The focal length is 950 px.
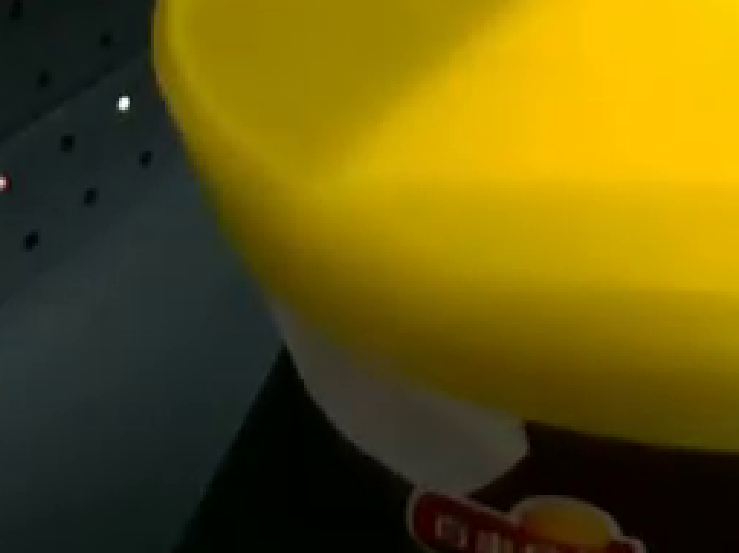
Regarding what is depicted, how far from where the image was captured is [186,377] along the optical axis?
12.22 inches

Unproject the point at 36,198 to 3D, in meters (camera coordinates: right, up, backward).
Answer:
(-0.107, 0.026, -0.334)

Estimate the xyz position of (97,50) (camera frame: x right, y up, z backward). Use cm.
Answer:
(-8.9, 7.6, -33.3)

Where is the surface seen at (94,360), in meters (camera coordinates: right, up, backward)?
(-0.084, -0.026, -0.320)

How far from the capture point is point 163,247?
13.64 inches

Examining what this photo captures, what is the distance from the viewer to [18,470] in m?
0.30

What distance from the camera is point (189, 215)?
1.170ft

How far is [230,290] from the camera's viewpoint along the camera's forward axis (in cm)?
32.9

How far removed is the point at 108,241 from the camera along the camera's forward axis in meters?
0.35

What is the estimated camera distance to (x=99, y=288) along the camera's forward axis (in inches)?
13.32

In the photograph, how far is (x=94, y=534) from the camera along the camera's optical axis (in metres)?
0.28

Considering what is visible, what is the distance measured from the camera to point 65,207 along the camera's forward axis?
1.120 ft
